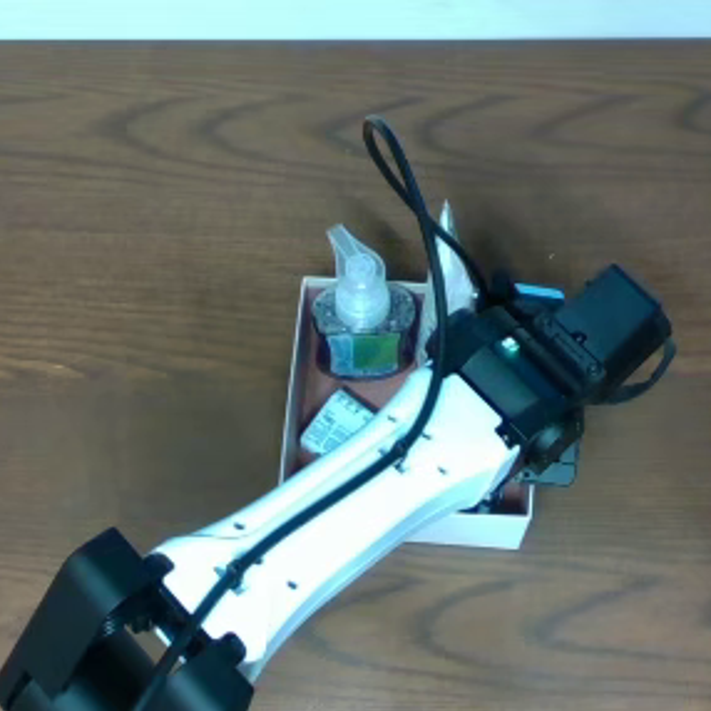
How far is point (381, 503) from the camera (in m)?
0.499
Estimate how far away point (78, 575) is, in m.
0.450
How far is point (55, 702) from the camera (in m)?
0.482
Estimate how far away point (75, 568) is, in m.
0.450
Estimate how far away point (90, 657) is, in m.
0.492
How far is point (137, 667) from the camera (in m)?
0.502
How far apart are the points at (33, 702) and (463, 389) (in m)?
0.239
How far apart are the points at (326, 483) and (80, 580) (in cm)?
11.3
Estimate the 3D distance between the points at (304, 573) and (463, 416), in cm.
11.4
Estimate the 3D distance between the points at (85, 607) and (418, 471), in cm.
15.8
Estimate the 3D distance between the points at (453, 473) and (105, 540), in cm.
15.9
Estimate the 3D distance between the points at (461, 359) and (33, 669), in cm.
24.1
